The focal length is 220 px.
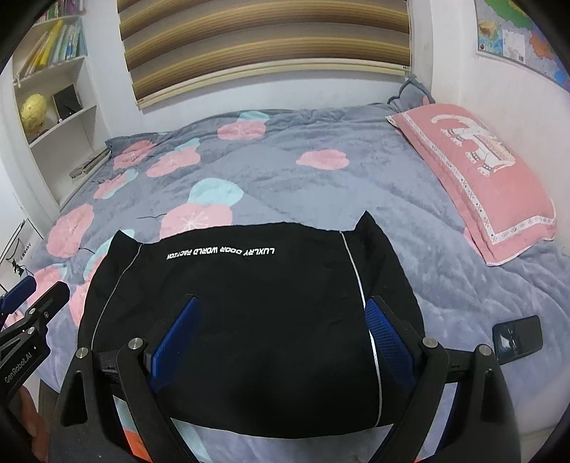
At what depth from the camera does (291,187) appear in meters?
0.545

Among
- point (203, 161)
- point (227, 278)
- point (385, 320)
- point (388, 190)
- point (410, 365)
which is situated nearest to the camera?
point (410, 365)

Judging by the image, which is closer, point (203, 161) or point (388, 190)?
point (388, 190)

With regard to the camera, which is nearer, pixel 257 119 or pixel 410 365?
pixel 410 365

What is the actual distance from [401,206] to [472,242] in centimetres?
19.0

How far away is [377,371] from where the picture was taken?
0.192 meters

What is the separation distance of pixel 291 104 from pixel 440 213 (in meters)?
0.819

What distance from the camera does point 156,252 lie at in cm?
34.2

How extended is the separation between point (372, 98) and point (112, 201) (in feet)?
3.953

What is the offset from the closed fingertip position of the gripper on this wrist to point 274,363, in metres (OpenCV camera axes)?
(-0.012, 0.106, 0.095)

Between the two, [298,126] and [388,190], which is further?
[298,126]

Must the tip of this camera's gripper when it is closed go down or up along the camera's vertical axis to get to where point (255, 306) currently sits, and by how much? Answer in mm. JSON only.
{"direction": "down", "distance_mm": 45}

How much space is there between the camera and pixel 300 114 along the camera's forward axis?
0.845 meters

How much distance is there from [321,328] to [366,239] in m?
0.149

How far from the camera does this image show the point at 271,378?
0.695 ft

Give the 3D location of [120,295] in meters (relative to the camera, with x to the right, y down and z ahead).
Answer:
(-0.272, 0.092, 0.285)

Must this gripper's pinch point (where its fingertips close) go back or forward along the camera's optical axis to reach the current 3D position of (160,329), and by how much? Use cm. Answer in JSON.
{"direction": "back", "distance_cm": 5.2}

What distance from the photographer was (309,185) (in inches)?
21.33

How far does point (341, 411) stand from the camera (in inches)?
6.73

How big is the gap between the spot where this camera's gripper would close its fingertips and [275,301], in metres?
0.139

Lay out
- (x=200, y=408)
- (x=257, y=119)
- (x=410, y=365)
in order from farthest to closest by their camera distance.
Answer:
(x=257, y=119) → (x=200, y=408) → (x=410, y=365)

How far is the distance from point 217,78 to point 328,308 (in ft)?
3.351

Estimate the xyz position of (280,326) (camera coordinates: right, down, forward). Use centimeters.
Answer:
(-0.4, 10.3, 24.8)

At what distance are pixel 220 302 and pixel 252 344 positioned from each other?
67 mm

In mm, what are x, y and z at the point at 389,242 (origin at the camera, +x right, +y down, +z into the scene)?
(148, 4, 285)

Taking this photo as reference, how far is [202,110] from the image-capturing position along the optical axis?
2.973 feet

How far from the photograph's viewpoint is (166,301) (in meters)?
0.272
